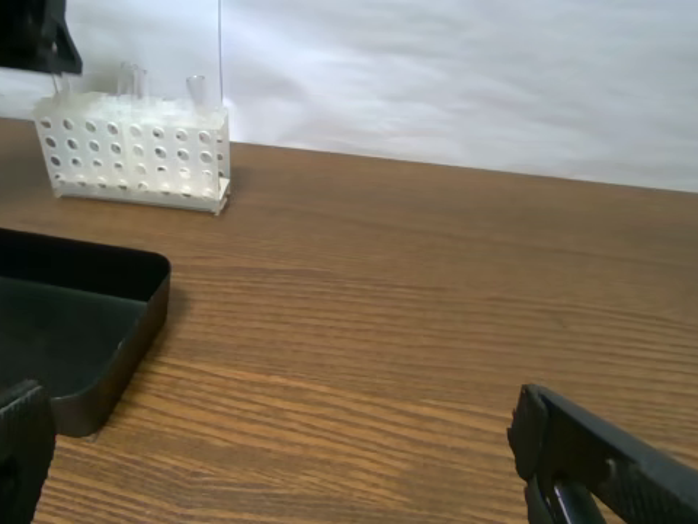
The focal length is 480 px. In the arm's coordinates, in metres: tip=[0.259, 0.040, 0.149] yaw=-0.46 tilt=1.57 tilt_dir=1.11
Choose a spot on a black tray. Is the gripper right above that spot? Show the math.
Black tray: pixel (3, 306)
Where the gripper would land: below the picture
Offset right in the picture: about -0.214 m
Offset up in the picture: about 0.194 m
Picture right, in the arm's axes = (cos(yaw), sin(yaw)) = (cos(-0.46), sin(-0.46)) = (0.896, -0.444)
Picture up, in the arm's axes = (-sin(yaw), cos(yaw)) = (0.444, 0.896)
Move = offset right * picture right + offset up * picture up = -0.214 * (0.896, -0.444) + 0.194 * (0.444, 0.896) = (-0.106, 0.269) m
Target = tip + move = (0.259, 0.040) + (-0.106, 0.269) = (0.153, 0.309) m
Distance to move = sqrt((-0.106)^2 + 0.269^2) = 0.289 m
Lined up (within 0.02 m)? 0.289 >= 0.02, so no
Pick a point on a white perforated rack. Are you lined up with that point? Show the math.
White perforated rack: pixel (135, 147)
Where the gripper would land: below the picture
Offset right in the picture: about -0.155 m
Offset up in the picture: about 0.349 m
Picture right, in the arm's axes = (cos(yaw), sin(yaw)) = (cos(-0.46), sin(-0.46)) = (0.896, -0.444)
Picture up, in the arm's axes = (-sin(yaw), cos(yaw)) = (0.444, 0.896)
Move = offset right * picture right + offset up * picture up = -0.155 * (0.896, -0.444) + 0.349 * (0.444, 0.896) = (0.016, 0.382) m
Target = tip + move = (0.259, 0.040) + (0.016, 0.382) = (0.275, 0.422) m
Distance to move = sqrt(0.016^2 + 0.382^2) = 0.382 m
Lined up (within 0.02 m)? 0.382 >= 0.02, so no
